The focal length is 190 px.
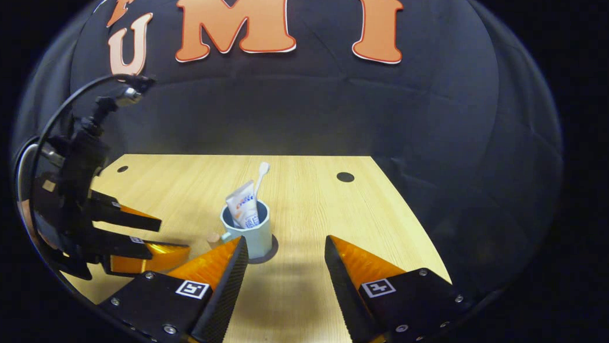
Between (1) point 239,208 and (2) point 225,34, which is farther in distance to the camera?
(2) point 225,34

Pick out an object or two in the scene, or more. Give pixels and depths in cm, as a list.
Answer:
- coaster (271, 251): 30.9 cm

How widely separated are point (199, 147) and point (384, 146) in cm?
69.9

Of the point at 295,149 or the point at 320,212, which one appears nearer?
the point at 320,212

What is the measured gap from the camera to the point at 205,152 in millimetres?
647

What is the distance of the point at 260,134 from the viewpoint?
24.07 inches

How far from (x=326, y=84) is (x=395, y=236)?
496 mm

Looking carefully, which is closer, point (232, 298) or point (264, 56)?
point (232, 298)

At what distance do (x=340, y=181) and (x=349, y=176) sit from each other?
0.160ft

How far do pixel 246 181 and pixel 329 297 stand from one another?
15.68 inches

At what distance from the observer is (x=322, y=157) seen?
26.19 inches

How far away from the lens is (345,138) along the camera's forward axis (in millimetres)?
628

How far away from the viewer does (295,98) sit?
0.532m

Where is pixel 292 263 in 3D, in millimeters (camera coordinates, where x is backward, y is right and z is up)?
(-289, -16, -181)

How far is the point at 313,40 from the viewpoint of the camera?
40.8 centimetres

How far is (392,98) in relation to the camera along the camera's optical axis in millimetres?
527

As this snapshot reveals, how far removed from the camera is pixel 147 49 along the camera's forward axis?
13.47 inches

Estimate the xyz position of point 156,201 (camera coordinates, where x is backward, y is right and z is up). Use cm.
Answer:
(-38.5, -39.5, -10.0)
